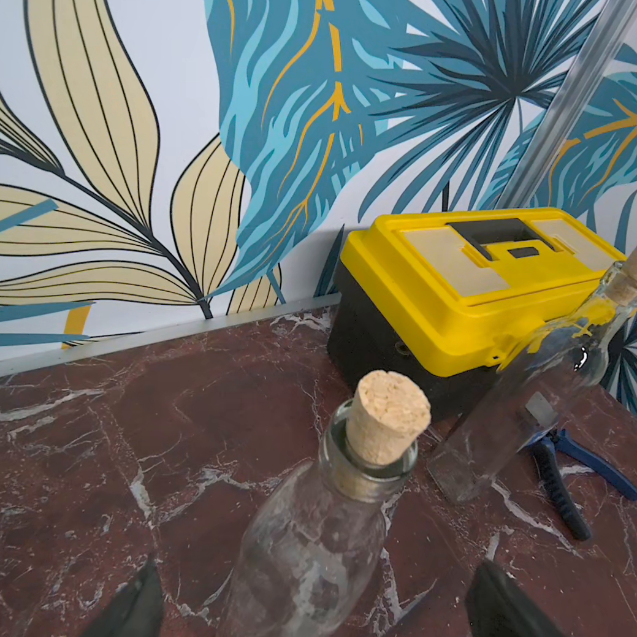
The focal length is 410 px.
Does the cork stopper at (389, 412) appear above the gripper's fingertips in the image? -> Yes
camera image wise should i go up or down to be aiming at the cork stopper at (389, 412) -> Up
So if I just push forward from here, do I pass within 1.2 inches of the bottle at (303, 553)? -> No
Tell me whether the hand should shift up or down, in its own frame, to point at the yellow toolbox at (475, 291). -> Down
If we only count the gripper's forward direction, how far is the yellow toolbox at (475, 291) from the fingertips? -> 11.3 inches
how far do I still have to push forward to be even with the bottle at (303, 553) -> 1.8 inches
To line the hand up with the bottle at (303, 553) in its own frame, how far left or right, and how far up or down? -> 0.2 inches left, 2.0 inches down
